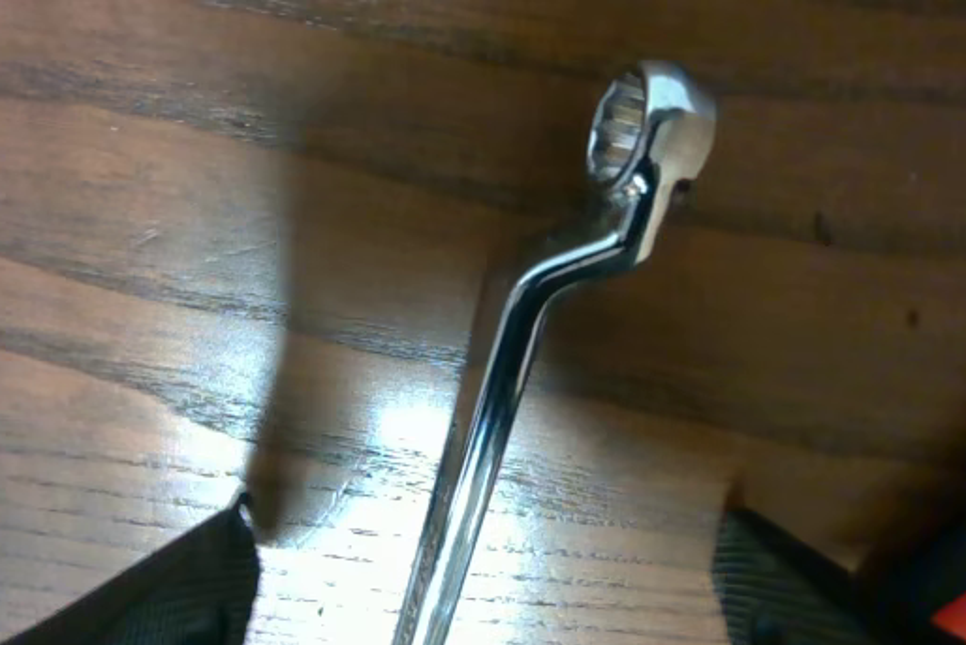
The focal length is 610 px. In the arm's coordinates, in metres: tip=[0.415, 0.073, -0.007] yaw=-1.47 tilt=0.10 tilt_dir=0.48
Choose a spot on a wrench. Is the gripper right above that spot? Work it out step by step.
Wrench: pixel (656, 111)
Spot straight below the gripper: (481, 539)
Error right in the picture ≈ 0.019 m
Error up in the picture ≈ 0.065 m
Picture right, in the arm's axes = (cos(yaw), sin(yaw)) = (cos(-1.47), sin(-1.47)) = (0.101, -0.995)
Picture up, in the arm's axes = (-sin(yaw), cos(yaw)) = (0.995, 0.101)
Move = error right · picture right + error up · picture up = 0.019 · (0.101, -0.995) + 0.065 · (0.995, 0.101) = (0.067, -0.012) m
New position = tip + move = (0.415, 0.073) + (0.067, -0.012) = (0.482, 0.061) m
Distance to move = √(0.067² + (-0.012)²) = 0.068 m
Lined up (within 0.02 m)? 0.068 ≥ 0.02, so no
